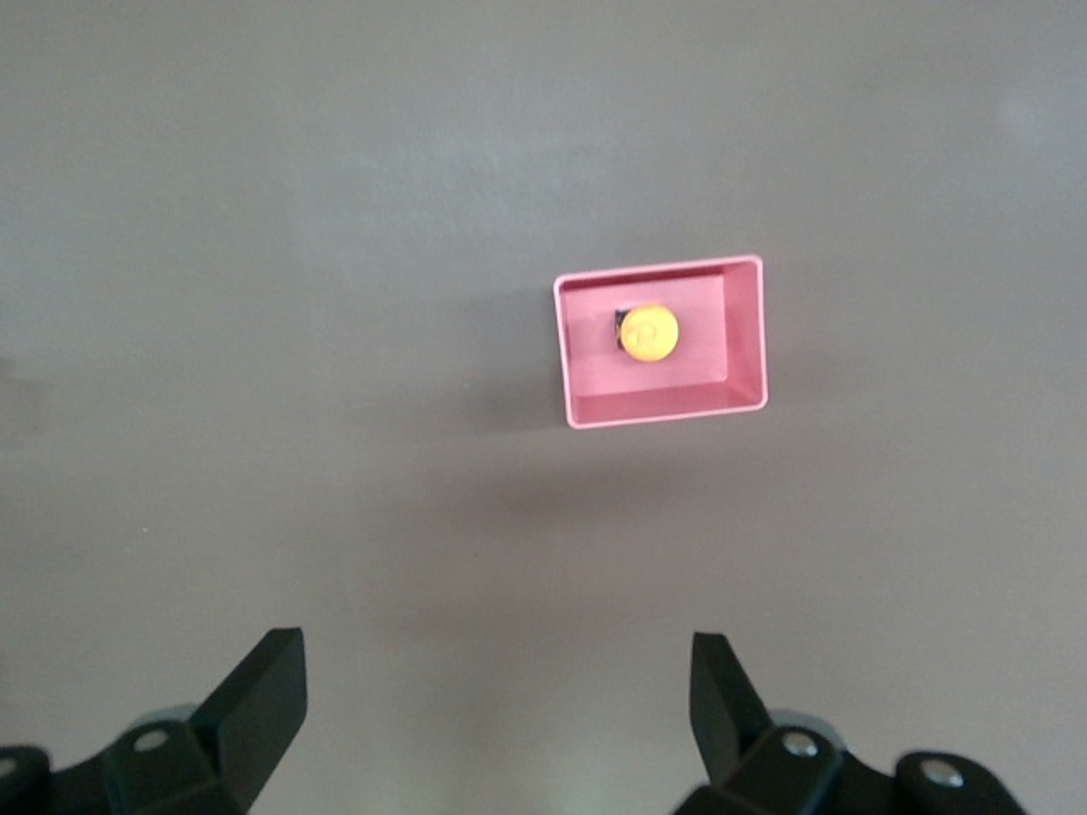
Do you know how wide the yellow button is? [cm] Reply in plain English.

It's about 4 cm across.

